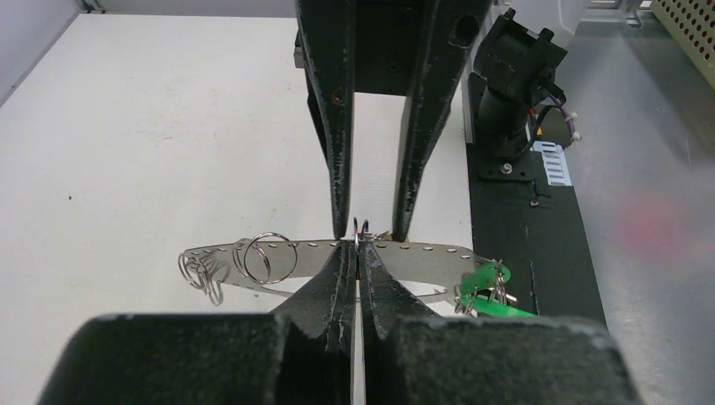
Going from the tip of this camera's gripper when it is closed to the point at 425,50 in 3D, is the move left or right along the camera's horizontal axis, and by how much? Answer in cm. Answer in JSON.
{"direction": "right", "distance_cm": 2.3}

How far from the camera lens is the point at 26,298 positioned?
0.398 meters

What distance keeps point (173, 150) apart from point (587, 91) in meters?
0.603

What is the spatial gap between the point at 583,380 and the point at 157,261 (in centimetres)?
46.4

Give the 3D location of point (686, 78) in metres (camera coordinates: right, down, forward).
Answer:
(0.493, -0.193, 0.550)

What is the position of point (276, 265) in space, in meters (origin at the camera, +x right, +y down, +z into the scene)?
(-0.040, 0.028, 0.170)

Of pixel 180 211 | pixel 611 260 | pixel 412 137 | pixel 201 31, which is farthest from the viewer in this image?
pixel 201 31

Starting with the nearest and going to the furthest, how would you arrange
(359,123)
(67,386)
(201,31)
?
1. (67,386)
2. (359,123)
3. (201,31)

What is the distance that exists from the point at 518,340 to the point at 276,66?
2.006 feet

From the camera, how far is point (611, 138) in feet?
1.621

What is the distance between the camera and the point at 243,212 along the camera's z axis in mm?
445

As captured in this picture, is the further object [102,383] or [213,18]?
[213,18]

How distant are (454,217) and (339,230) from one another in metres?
0.312

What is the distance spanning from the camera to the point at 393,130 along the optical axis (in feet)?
1.664

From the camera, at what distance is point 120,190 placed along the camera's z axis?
0.465 meters

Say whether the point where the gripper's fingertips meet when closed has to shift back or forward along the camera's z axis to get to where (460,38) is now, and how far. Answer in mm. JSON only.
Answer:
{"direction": "back", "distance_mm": 27}

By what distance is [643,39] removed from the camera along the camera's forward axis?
0.600m

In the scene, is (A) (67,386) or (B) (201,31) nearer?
(A) (67,386)

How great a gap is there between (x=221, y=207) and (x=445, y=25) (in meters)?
0.390

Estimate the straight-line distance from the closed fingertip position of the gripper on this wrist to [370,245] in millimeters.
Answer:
13

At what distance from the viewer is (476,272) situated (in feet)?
0.591

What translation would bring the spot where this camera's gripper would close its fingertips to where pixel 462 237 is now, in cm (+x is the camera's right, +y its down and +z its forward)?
(11.6, 1.9, 27.2)

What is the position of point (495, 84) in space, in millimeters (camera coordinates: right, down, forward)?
(152, -137, 418)

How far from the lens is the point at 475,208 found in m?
0.441

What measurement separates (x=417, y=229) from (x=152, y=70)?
495 millimetres

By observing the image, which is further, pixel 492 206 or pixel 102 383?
pixel 492 206

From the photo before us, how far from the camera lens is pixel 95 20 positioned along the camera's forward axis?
2.181ft
